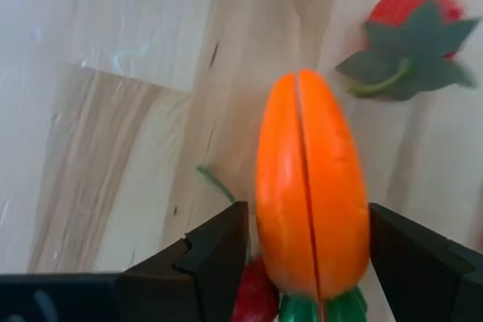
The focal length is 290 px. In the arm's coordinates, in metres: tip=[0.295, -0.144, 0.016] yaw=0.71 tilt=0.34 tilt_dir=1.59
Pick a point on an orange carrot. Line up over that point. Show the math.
Orange carrot: pixel (309, 179)
Where the gripper would land: (307, 214)
Gap right in the picture ≈ -0.006 m
Gap up in the picture ≈ 0.017 m
Picture right, in the arm's axes = (cos(yaw), sin(yaw)) = (cos(0.71), sin(0.71)) = (0.758, 0.652)
Picture up, in the arm's axes = (-sin(yaw), cos(yaw)) = (-0.652, 0.758)
Move = gap right × picture right + gap up × picture up = -0.006 × (0.758, 0.652) + 0.017 × (-0.652, 0.758) = (-0.016, 0.009) m
Target = tip + move = (0.295, -0.144) + (-0.016, 0.009) = (0.279, -0.135) m
Length of the move = √((-0.016)² + 0.009²) = 0.018 m
Lined up before moving (within 0.02 m)? 0.018 < 0.02, so yes
